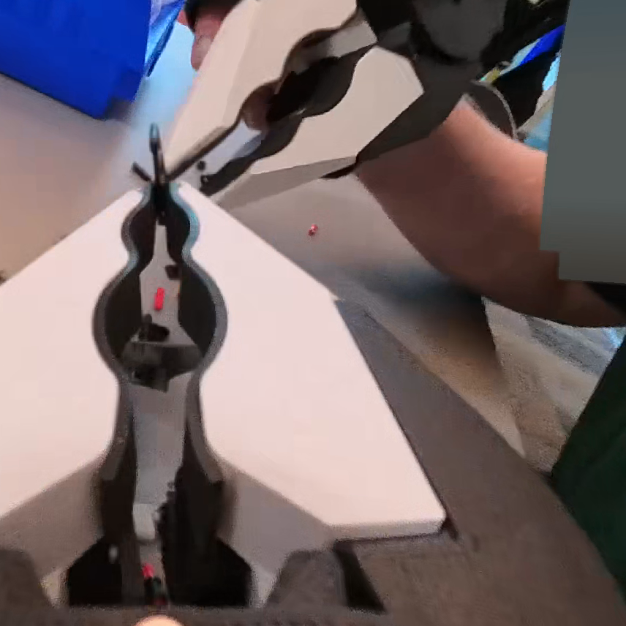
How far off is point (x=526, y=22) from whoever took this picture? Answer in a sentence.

I'd say 1772 mm.

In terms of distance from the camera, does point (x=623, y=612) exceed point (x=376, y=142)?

No.

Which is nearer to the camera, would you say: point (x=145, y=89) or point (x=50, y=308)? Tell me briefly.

Closer: point (x=50, y=308)

